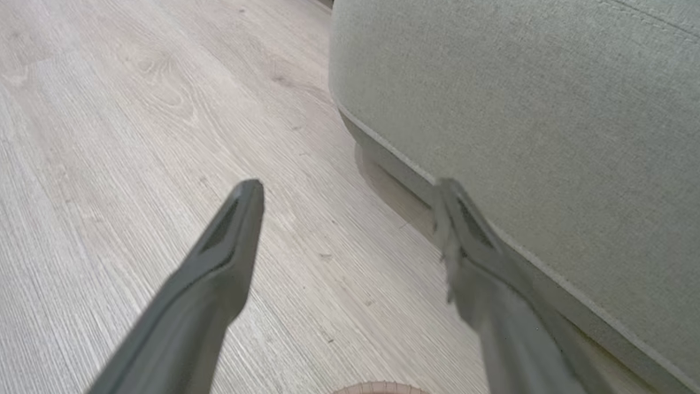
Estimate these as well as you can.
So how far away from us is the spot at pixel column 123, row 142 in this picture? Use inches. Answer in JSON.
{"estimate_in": 24.1}
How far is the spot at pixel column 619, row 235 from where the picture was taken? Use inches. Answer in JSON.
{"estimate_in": 12.5}
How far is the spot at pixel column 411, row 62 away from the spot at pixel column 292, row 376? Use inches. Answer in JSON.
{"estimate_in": 12.7}
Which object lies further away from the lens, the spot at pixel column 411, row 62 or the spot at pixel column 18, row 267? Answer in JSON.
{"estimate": "spot at pixel column 18, row 267"}
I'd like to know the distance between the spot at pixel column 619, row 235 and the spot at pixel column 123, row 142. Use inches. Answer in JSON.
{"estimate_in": 23.9}
